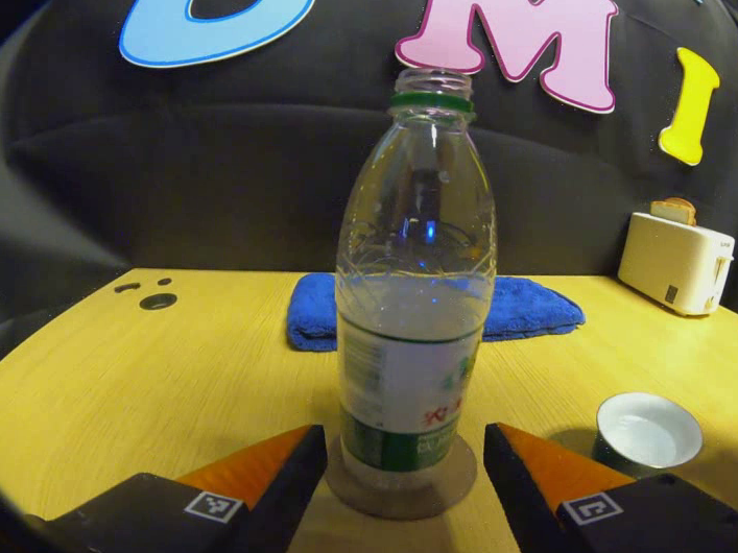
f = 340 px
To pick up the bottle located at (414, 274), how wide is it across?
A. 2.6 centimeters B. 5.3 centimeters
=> B
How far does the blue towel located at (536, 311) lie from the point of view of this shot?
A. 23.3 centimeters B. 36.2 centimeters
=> B
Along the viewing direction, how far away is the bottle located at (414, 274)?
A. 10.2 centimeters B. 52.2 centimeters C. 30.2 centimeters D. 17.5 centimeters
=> A
